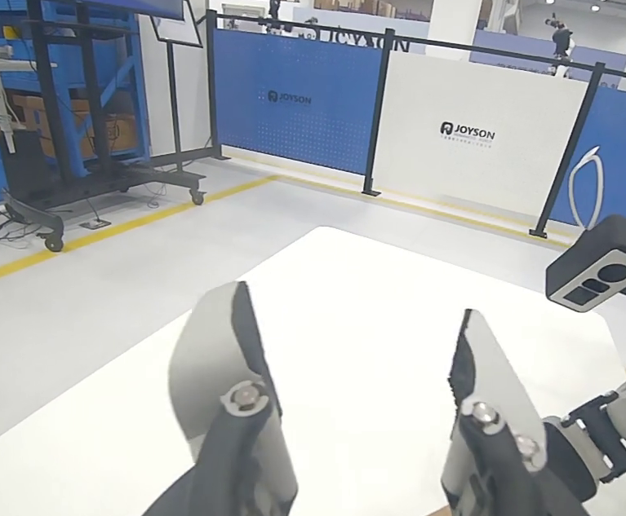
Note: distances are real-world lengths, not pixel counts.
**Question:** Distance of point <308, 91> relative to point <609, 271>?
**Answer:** About 135.1 in apart.

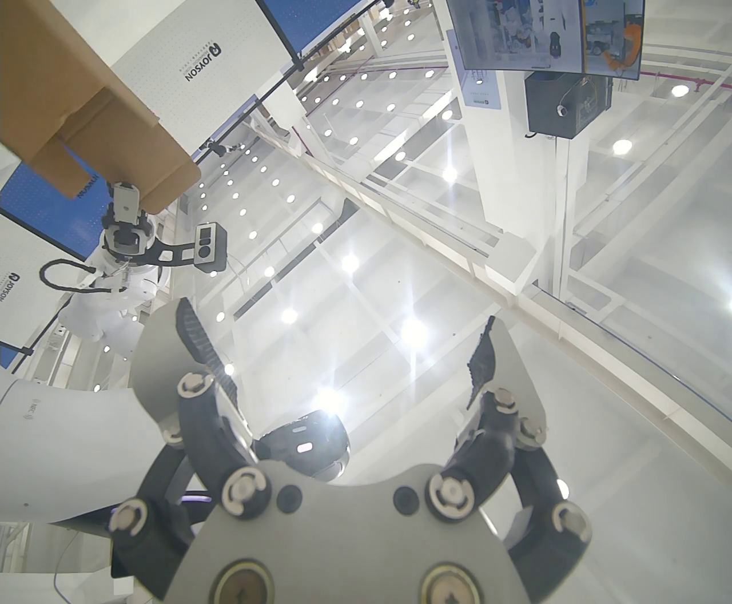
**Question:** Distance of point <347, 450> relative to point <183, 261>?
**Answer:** About 22.4 in apart.

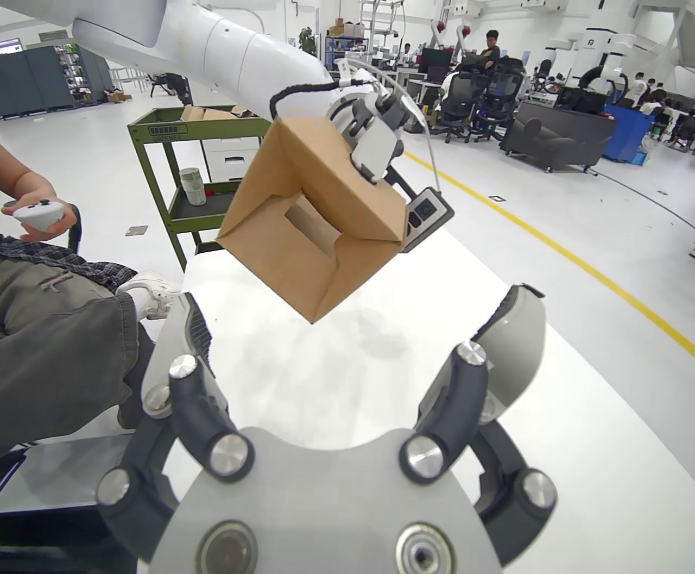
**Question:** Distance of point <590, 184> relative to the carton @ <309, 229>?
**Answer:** About 160.3 in apart.

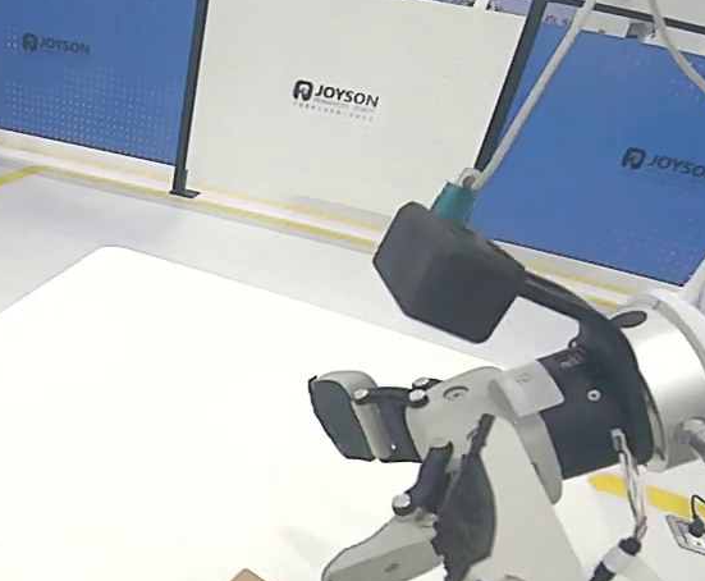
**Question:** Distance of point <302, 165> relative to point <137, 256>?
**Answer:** About 99.1 in apart.

